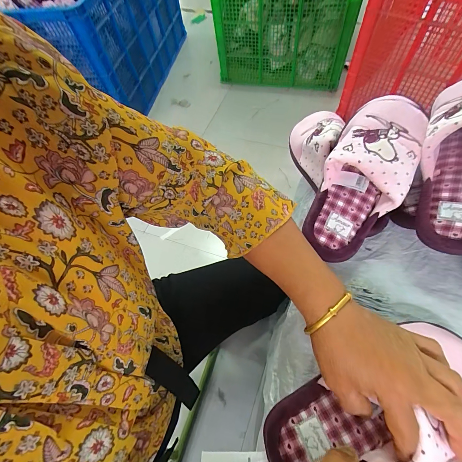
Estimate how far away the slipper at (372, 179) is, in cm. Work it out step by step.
Edges: (413, 101), (323, 259)
Physical span parallel to the image plane: about 23.3 cm
Apparent span = sqrt((413 - 323)^2 + (259 - 101)^2) = 182 px
Focal length: about 260 px
Depth = focal length * physical span / apparent span = 260 * 23.3 / 182 = 33.3 cm
